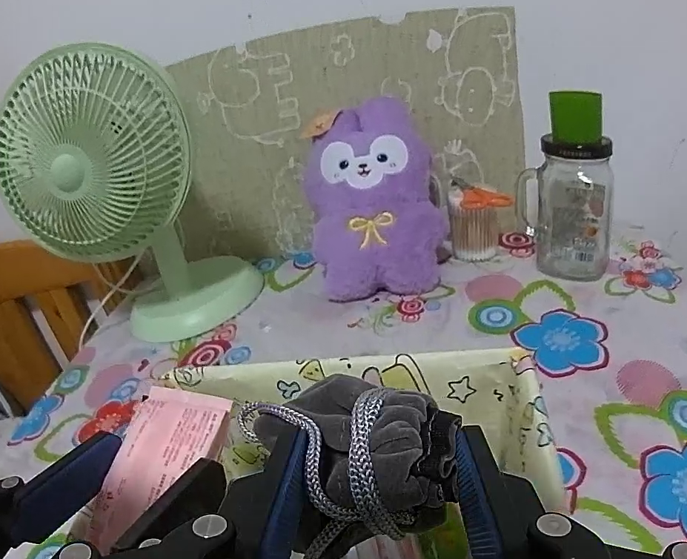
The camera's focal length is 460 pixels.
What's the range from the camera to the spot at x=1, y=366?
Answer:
~77.5 cm
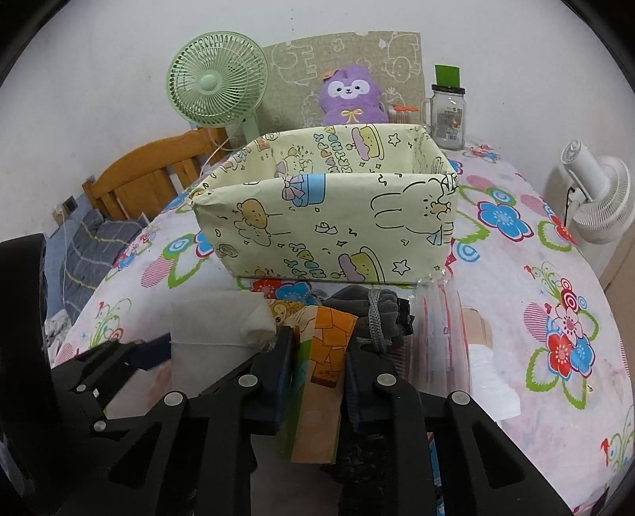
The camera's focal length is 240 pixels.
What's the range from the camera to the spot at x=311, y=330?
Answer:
~10.1 cm
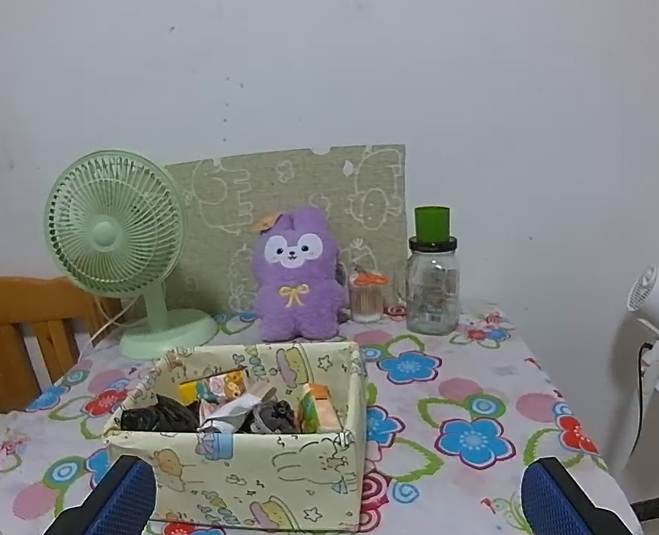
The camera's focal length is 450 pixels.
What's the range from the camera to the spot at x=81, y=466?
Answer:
~39.4 cm
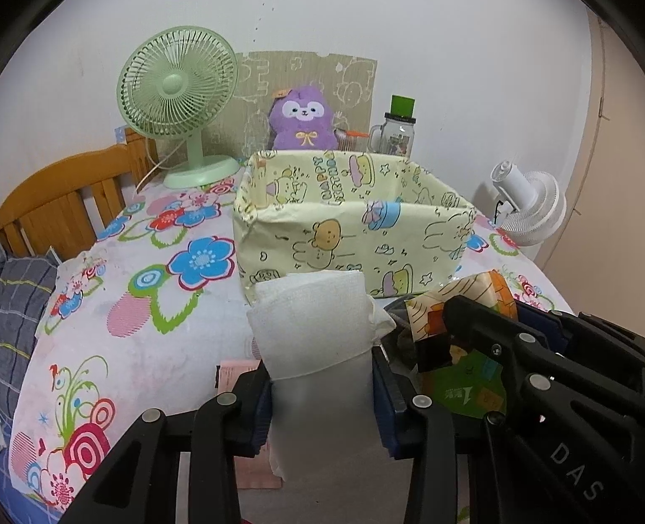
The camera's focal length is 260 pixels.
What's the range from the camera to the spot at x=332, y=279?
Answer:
~10.1 cm
